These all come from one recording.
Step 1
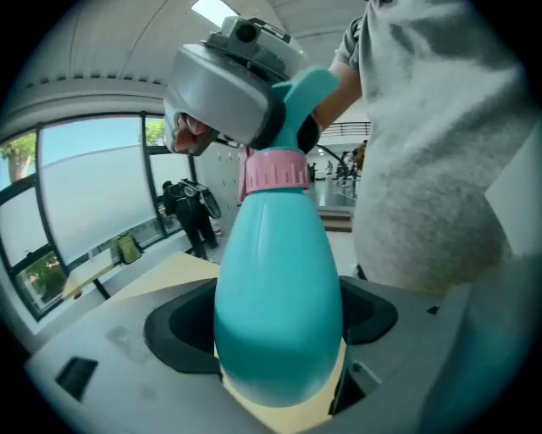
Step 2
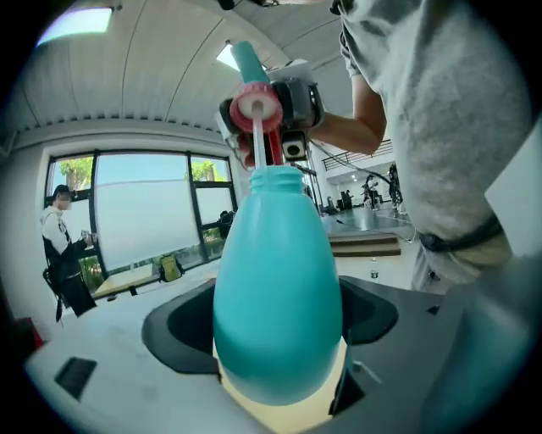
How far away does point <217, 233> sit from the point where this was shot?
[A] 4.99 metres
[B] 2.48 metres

[B]

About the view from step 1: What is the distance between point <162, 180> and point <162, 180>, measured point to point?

0.02 metres

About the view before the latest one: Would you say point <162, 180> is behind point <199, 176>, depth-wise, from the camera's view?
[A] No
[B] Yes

[A]

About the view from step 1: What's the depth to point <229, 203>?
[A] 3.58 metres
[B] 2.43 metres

[B]

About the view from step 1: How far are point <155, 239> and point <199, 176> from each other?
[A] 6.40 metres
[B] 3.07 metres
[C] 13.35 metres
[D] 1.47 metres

[D]

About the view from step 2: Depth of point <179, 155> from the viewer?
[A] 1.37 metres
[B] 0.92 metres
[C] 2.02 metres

[C]

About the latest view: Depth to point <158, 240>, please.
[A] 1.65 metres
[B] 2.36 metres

[A]

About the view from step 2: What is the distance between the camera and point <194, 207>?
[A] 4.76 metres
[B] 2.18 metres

[B]

